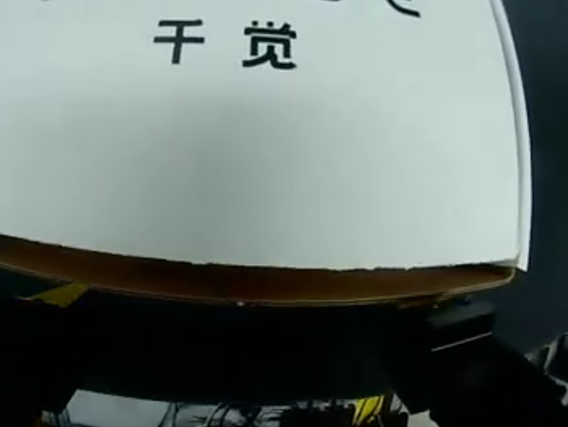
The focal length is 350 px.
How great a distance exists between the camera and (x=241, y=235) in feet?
0.275

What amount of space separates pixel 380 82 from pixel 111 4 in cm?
8.0

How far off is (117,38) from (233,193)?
0.181 feet

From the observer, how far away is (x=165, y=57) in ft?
0.268

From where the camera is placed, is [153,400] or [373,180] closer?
[373,180]

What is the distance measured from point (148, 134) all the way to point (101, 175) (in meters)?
0.017

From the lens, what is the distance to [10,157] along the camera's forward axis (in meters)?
0.069

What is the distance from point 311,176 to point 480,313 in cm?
5.8

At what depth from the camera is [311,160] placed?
0.073m

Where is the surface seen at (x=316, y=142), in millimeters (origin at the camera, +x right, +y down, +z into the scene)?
(7, -15, 73)

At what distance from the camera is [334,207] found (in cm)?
7.4

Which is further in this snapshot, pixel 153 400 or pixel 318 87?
pixel 153 400

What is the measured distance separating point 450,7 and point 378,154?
0.248 feet

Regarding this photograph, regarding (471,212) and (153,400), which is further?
(153,400)

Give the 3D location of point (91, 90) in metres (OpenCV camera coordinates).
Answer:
(-0.052, -0.033, 0.078)

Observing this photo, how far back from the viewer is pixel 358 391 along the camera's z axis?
13.5 cm

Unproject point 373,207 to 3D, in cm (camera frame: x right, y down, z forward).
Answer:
(2.0, -0.1, 7.5)

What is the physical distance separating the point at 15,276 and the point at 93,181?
7.8 cm

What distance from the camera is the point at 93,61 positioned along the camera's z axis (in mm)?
78

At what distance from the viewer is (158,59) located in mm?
81

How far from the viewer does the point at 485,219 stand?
0.086 meters
